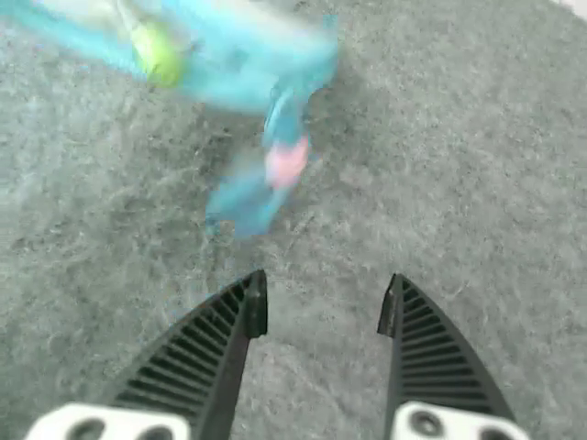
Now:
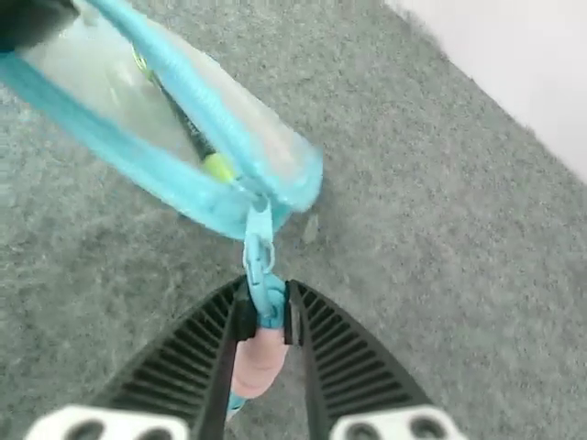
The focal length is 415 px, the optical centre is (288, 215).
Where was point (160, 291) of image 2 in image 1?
[195, 248]
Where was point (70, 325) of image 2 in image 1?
[119, 293]
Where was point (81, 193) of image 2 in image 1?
[102, 169]
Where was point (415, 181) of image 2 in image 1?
[440, 88]
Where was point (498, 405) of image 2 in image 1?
[562, 305]
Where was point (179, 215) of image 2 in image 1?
[199, 172]
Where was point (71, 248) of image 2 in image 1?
[104, 222]
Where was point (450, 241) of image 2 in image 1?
[488, 145]
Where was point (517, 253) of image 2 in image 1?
[566, 144]
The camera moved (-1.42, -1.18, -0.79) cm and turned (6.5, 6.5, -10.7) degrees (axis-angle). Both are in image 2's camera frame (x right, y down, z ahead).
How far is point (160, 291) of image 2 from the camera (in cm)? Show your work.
Match in image 1: (195, 248)
Lens distortion: small
Corrected for the turn = (195, 248) rotated by (-6.5, -6.5, 10.7) degrees = (133, 274)
Shift in x = 133 - 160 = -27 px
Pixels from centre = 133 - 288 = -155 px
Depth = (focal length * move right - pixels from centre * move ahead) / shift = (415 * (-1.42) - (-155) * (-0.79)) / (-27) = (-589.3 - 122.45) / (-27) = -711.75 / (-27) = 26.4 cm
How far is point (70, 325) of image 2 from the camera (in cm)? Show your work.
Match in image 1: (119, 293)
Lens distortion: small
Corrected for the turn = (119, 293) rotated by (-6.5, -6.5, 10.7) degrees = (39, 308)
Shift in x = 39 - 70 = -31 px
Pixels from centre = 39 - 288 = -249 px
Depth = (focal length * move right - pixels from centre * move ahead) / shift = (415 * (-1.42) - (-249) * (-0.79)) / (-31) = (-589.3 - 196.71) / (-31) = -786.01 / (-31) = 25.4 cm
